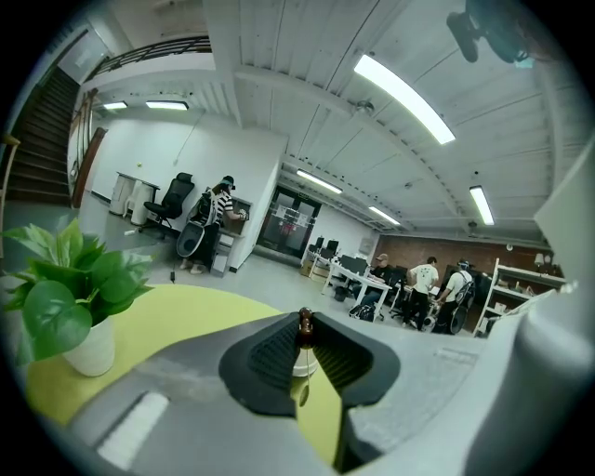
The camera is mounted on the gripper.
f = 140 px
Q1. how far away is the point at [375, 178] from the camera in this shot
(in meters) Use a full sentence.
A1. The z-distance from the camera to the point at [375, 178] is 2.636 meters.

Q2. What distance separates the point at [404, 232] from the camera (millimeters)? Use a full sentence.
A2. The point at [404, 232] sits 4015 millimeters from the camera.

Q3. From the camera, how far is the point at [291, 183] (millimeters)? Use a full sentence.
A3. Relative to the camera, the point at [291, 183] sits at a depth of 4142 millimeters.

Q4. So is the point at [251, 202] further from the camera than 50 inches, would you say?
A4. yes

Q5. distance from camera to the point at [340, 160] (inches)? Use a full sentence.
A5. Seen from the camera, the point at [340, 160] lies at a depth of 100.0 inches.

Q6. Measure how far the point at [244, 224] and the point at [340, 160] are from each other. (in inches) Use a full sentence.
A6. The Euclidean distance from the point at [244, 224] to the point at [340, 160] measures 87.3 inches.

